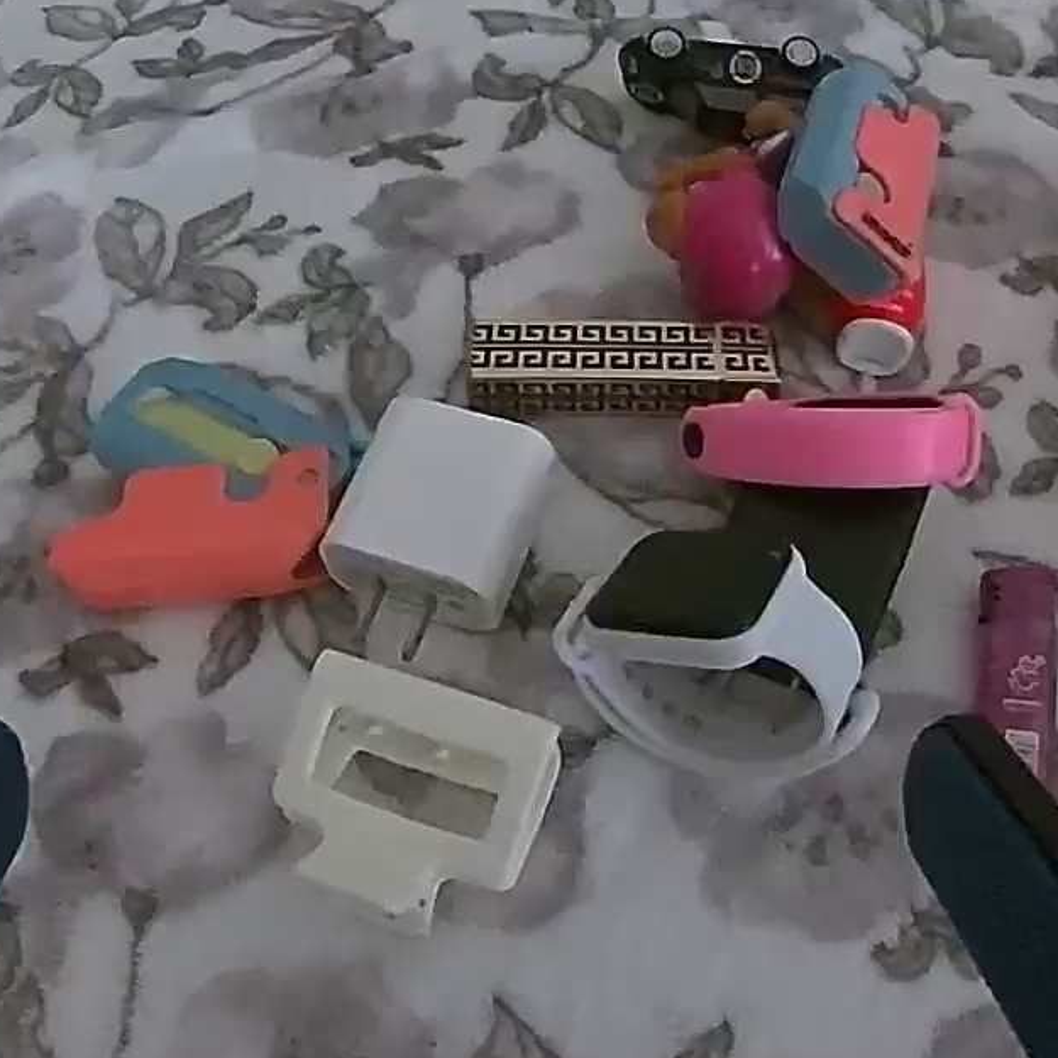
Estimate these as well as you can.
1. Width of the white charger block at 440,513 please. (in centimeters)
4.3 cm
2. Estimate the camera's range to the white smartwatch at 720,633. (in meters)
0.179 m
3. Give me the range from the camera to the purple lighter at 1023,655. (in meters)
0.205 m
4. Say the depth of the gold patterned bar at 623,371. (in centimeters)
25.9 cm
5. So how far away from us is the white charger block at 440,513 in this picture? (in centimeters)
22.8 cm
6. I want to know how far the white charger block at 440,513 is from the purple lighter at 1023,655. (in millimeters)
136 mm
